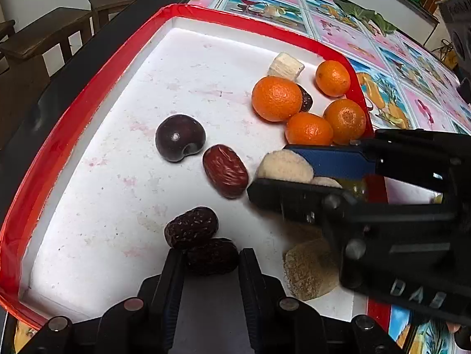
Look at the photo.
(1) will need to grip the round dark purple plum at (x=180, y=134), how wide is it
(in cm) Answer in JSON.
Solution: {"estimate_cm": 3.0}
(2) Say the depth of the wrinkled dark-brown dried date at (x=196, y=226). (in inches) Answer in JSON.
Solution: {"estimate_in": 4.8}
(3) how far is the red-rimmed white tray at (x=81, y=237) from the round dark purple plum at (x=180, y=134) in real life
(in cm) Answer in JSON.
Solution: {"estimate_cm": 8.0}
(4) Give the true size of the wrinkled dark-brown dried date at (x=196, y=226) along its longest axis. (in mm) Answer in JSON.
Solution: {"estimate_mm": 28}
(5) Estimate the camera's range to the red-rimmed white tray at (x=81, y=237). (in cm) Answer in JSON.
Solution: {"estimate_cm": 12.7}
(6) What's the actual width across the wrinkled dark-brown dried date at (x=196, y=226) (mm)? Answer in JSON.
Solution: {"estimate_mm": 17}
